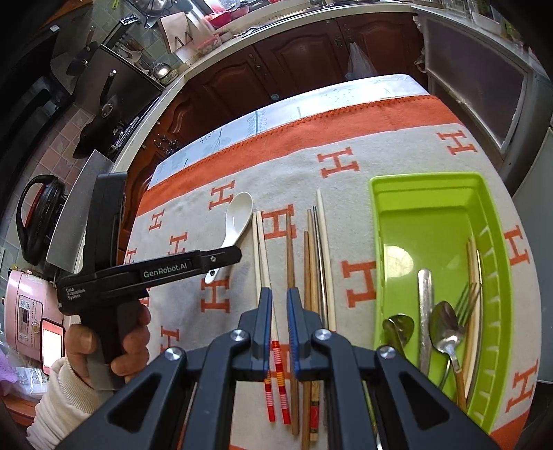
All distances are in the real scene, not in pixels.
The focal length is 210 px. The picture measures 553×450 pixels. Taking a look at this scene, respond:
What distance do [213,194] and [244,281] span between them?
6.31 inches

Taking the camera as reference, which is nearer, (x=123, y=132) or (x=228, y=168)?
(x=228, y=168)

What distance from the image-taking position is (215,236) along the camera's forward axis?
0.279m

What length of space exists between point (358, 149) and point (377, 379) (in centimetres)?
25.0

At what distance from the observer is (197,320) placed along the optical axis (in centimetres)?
23.8

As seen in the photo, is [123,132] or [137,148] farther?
[123,132]

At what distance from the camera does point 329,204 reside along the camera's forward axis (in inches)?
8.84

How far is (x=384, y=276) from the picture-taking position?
168 millimetres

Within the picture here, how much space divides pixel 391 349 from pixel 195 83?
1.112m

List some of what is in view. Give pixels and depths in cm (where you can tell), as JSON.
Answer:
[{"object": "dark brown chopstick", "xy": [291, 256], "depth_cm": 21.6}, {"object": "pink cooker", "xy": [24, 312]}, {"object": "grey cabinet", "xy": [484, 90]}, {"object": "green tray", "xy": [432, 194], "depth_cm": 15.4}]

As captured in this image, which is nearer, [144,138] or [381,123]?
[381,123]

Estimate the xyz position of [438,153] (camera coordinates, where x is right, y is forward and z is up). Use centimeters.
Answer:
(19.5, 18.6, 10.4)

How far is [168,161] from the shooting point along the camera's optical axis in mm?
484

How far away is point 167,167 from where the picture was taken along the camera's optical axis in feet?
1.540

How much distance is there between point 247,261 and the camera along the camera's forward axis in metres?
0.240

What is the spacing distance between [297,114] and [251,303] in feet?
1.020

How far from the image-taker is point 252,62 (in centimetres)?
66.8

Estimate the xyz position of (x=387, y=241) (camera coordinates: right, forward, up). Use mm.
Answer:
(104, 180, -2)
